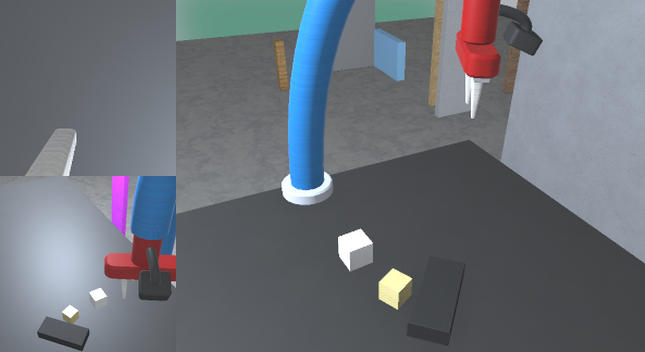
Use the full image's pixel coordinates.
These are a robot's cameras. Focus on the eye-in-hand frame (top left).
Question: Q: distance between the point at (1, 141) and the point at (46, 76) (m)? Return JSON.
Answer: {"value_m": 0.065}

Question: Checking: how far is the point at (85, 72) from my camera right now (m)? Return JSON.
Answer: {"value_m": 0.324}

Question: does the camera sit more than 0.6m from the point at (46, 76)
Return JSON.
Answer: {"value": false}

Question: What distance is the point at (156, 153) from the camera at (m)? Return JSON.
Answer: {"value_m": 0.348}

Question: How far off is the point at (1, 141) from whoever took this picture (m)? Return JSON.
Answer: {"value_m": 0.356}

Question: What is the distance between the camera and the point at (108, 121) (m)? Return JSON.
Answer: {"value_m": 0.340}

Question: Calculate the distance from the point at (108, 121) to the point at (156, 153). Answer in m. Return JSON.
Answer: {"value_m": 0.046}

